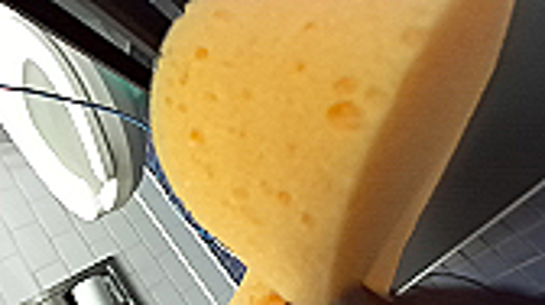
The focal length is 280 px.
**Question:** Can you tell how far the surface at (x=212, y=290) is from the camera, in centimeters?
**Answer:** That's 107.2 centimeters.

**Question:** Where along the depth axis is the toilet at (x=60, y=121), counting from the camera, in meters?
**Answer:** It's roughly 0.722 meters from the lens.

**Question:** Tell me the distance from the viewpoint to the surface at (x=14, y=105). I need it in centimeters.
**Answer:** Its depth is about 71.7 centimeters.

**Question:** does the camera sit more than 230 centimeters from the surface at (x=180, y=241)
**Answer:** no

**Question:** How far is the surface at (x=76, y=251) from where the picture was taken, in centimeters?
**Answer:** I'd estimate 95.9 centimeters.

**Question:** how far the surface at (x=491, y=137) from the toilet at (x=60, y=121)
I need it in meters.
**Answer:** My estimate is 0.873 meters.

